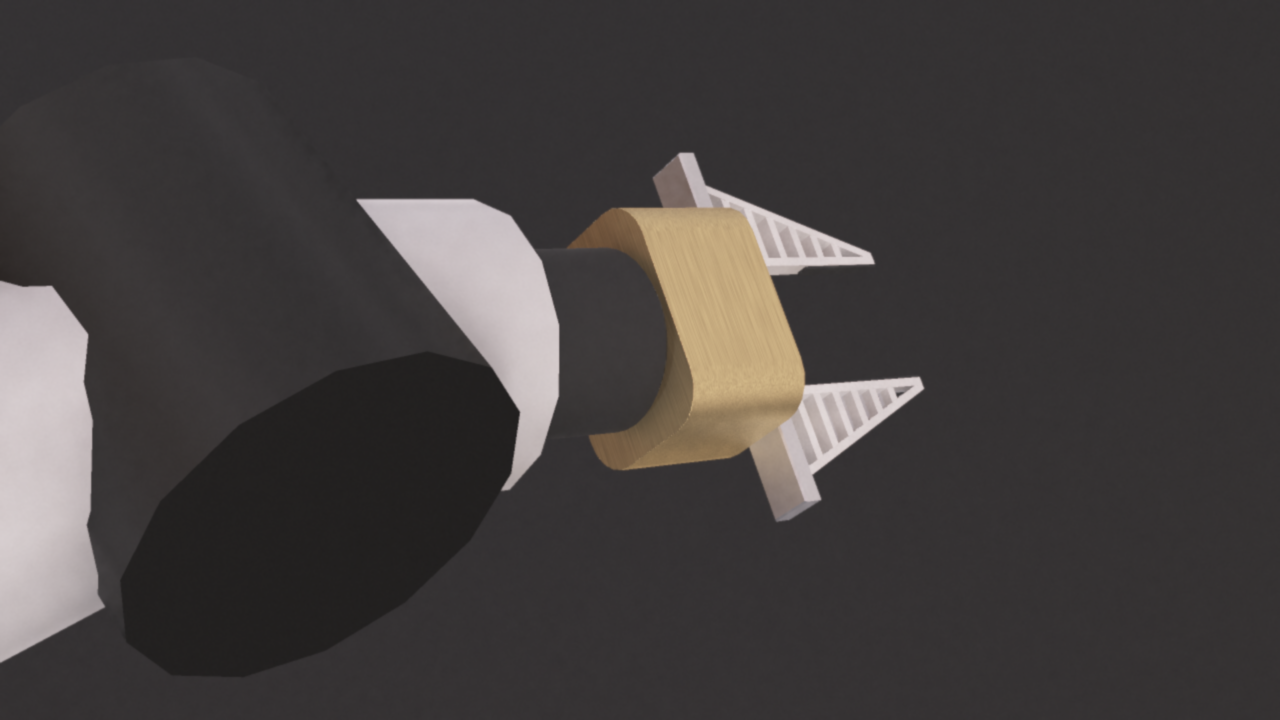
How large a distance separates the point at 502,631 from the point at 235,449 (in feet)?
3.672

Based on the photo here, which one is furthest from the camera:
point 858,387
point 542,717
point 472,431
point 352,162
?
point 352,162

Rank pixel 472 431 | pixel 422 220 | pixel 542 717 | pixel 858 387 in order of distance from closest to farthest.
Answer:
pixel 472 431
pixel 422 220
pixel 858 387
pixel 542 717

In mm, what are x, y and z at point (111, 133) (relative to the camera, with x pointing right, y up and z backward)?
(-116, 50, -413)

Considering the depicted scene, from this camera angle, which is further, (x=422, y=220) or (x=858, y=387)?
(x=858, y=387)

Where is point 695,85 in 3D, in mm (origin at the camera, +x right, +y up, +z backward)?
(53, 264, -1813)

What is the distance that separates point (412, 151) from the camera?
5.824 ft

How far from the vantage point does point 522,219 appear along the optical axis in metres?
1.721

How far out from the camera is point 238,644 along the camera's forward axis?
0.420 m

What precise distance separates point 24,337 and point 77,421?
2.2 centimetres

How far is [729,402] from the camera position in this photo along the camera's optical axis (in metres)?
0.491

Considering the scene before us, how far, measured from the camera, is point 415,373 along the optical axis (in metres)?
0.390

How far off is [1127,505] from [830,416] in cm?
104.1

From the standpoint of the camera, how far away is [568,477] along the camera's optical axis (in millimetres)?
1555

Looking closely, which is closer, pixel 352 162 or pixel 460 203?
pixel 460 203

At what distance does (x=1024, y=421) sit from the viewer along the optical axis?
61.90 inches

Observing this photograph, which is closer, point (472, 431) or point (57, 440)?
point (57, 440)

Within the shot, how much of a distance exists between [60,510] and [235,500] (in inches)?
1.39

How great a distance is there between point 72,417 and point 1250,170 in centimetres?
151.4

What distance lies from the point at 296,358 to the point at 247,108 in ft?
0.281

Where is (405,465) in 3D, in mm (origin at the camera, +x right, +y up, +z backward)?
(-51, -23, -411)

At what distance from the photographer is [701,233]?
0.508 m

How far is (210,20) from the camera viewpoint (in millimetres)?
1889
